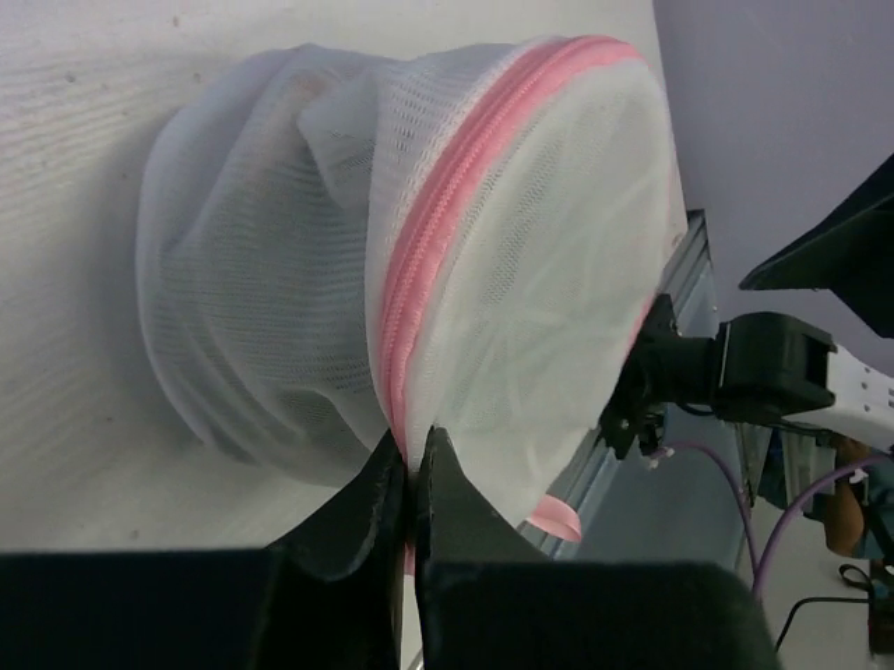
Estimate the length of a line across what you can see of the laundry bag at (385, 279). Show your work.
Actual span ≈ 18.5 cm
Endpoints: (137, 279), (658, 279)
Apparent span = 658 - 137 = 521 px
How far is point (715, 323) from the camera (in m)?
0.783
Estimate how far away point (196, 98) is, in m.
0.193
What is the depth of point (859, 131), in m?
0.585
